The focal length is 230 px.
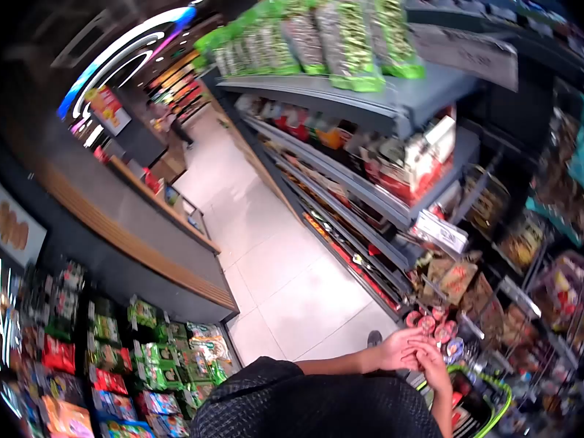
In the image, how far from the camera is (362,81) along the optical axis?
286 mm

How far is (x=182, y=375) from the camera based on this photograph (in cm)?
109.3

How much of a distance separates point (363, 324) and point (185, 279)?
1.348m

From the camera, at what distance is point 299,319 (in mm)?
1667

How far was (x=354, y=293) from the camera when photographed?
159.9 cm

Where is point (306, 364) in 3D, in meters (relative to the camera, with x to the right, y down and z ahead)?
(0.031, 0.332, 0.435)

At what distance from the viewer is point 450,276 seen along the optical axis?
59.3 cm

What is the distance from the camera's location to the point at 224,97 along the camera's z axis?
3.727 feet

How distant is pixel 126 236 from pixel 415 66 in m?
1.591

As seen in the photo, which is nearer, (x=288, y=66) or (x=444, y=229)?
(x=444, y=229)

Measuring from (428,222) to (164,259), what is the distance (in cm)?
159.3

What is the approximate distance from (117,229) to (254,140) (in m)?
1.087

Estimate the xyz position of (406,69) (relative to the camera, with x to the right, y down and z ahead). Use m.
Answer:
(0.189, -0.251, 0.276)

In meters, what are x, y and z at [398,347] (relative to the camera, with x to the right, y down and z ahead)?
(0.245, 0.297, 0.413)

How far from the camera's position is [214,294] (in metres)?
1.785

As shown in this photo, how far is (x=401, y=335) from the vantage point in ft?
1.345

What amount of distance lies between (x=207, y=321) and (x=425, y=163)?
1.983m

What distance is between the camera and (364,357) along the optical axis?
16.31 inches

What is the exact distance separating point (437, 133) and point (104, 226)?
5.234 ft
